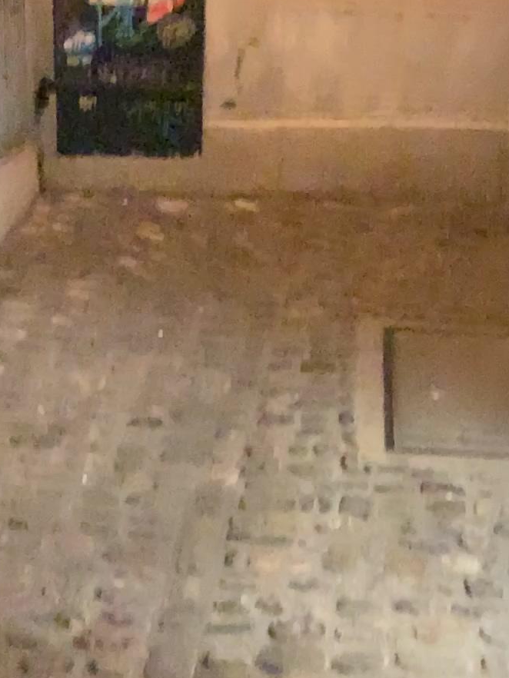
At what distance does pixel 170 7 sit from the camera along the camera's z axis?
4.85 metres

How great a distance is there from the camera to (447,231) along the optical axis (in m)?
5.02

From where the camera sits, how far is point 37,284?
13.2 feet

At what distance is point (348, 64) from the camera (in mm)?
5129

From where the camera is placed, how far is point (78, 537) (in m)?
2.51

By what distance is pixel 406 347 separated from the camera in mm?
3644

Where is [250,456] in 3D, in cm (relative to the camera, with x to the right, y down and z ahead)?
(-1, 28, 290)

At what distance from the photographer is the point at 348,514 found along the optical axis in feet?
8.70

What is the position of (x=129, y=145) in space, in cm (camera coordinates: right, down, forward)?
(-48, -75, 492)

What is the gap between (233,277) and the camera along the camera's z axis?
4.25 meters

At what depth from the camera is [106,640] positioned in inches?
85.7
